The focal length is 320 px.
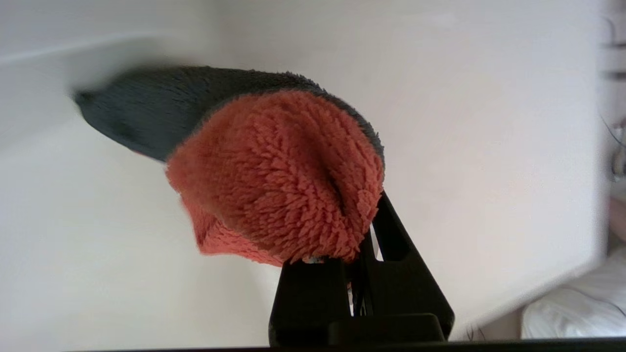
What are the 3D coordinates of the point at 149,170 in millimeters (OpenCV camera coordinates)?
(-134, -5, 254)

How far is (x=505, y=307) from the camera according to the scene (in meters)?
0.353

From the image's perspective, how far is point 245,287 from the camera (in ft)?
0.991

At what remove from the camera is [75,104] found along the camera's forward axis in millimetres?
222

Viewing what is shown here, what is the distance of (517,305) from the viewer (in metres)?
0.356

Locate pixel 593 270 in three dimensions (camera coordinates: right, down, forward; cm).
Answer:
(33.2, 11.1, 37.1)

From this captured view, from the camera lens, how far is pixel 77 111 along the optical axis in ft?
0.738

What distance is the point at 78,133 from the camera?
23.4cm

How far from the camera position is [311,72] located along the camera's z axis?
0.809ft

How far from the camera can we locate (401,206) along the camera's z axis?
0.991ft

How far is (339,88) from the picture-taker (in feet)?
0.840

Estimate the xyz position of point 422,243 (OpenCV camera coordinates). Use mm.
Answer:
(109, 67, 317)
